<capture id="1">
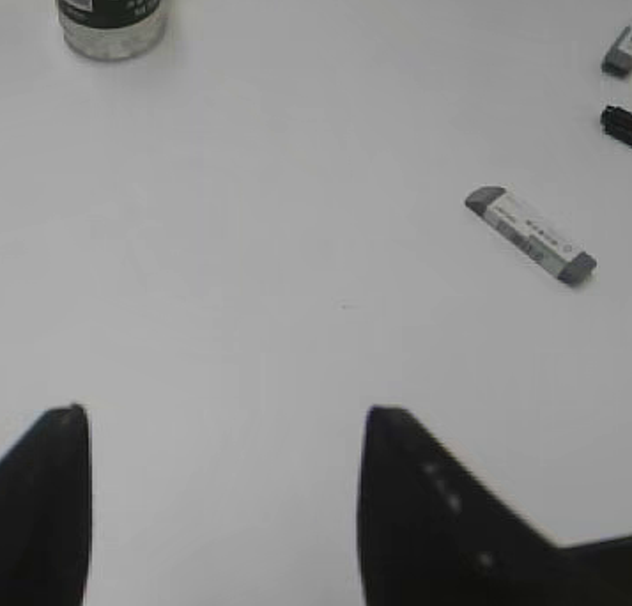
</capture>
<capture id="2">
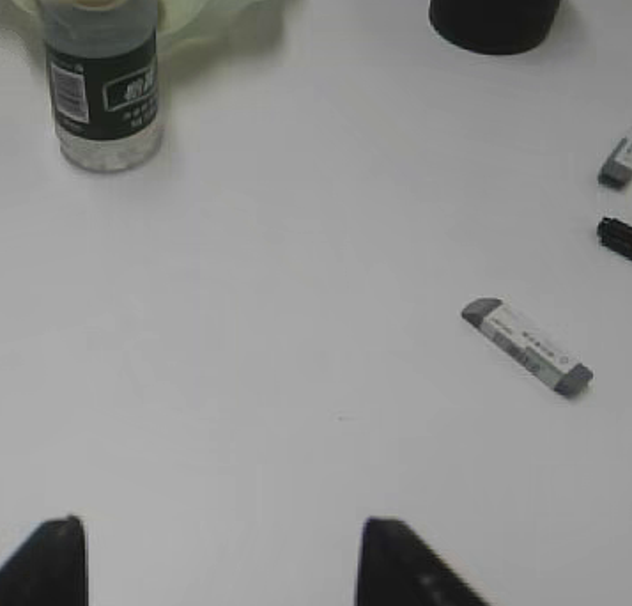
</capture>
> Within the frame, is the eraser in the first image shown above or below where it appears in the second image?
above
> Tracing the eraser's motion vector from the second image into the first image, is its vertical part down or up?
up
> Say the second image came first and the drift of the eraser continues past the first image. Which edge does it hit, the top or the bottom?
the top
